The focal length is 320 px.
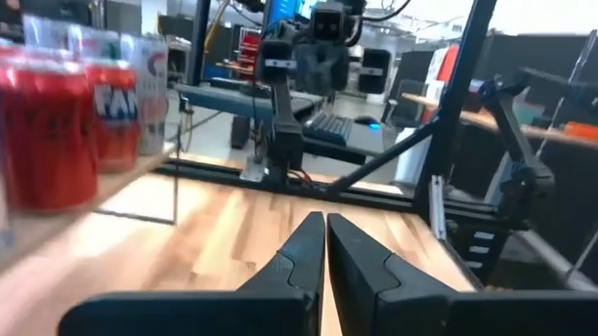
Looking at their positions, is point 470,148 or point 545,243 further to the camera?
point 470,148

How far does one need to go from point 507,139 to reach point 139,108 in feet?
2.621

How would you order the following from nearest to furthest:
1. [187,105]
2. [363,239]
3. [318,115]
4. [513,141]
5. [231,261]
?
[363,239]
[231,261]
[513,141]
[187,105]
[318,115]

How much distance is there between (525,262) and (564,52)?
6.138 feet

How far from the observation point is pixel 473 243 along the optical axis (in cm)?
79.2

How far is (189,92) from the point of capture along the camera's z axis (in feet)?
3.747

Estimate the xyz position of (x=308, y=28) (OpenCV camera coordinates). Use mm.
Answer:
(13, -204, 464)

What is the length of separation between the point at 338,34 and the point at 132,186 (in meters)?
0.510

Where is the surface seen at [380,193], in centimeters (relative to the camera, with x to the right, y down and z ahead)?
(21.1, 6.7, 82.0)

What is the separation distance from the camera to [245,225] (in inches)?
23.41

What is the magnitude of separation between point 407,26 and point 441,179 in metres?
3.926

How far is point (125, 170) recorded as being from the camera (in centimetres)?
37.5

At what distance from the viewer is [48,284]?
378 mm

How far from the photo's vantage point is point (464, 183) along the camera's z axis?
3.408m

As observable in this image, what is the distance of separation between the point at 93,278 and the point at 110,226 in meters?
0.133

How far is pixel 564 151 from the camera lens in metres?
2.565

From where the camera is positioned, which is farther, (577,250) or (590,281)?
(577,250)

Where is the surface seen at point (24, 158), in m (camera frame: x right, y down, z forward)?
(-0.211, -0.007, 0.239)

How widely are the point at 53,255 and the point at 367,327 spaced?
513 millimetres

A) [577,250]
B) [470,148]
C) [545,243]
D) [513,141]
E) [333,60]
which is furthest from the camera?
[470,148]

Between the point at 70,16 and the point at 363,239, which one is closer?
the point at 363,239

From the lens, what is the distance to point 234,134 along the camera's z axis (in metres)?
3.605

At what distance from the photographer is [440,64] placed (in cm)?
364.5
